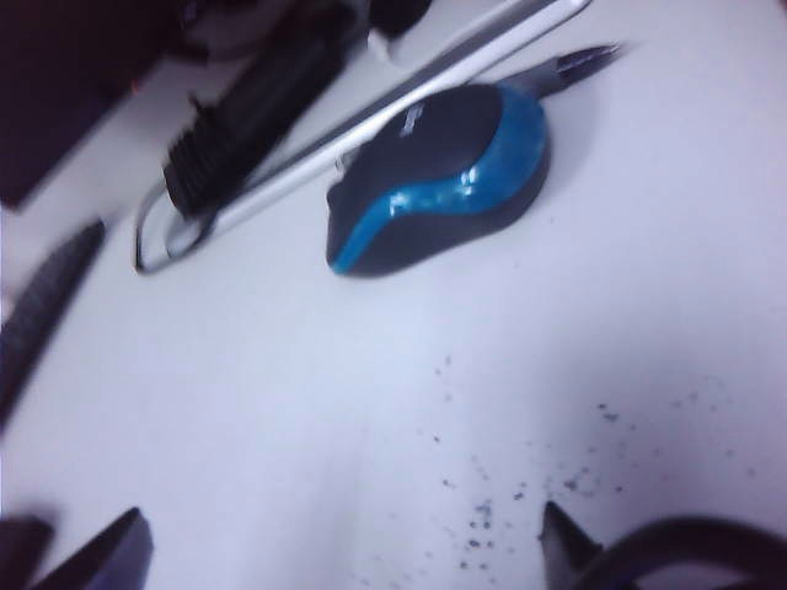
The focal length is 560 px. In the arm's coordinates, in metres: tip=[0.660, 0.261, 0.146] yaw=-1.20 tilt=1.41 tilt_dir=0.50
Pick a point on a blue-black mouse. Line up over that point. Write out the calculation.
Blue-black mouse: at (444, 172)
Spot straight below the gripper: below the image
Offset right in the image ≈ 0.014 m
Offset up in the image ≈ 0.115 m
Image right, in the arm's axes = (cos(yaw), sin(yaw)) = (cos(-1.20), sin(-1.20)) = (0.362, -0.932)
Image up, in the arm's axes = (-sin(yaw), cos(yaw)) = (0.932, 0.362)
Move = offset right * image right + offset up * image up = 0.014 * (0.362, -0.932) + 0.115 * (0.932, 0.362) = (0.112, 0.029) m
New position = tip + move = (0.660, 0.261) + (0.112, 0.029) = (0.772, 0.290) m
Length of the move = sqrt(0.112^2 + 0.029^2) = 0.116 m
Lined up to begin with (within 0.02 m)? 0.116 >= 0.02, so no
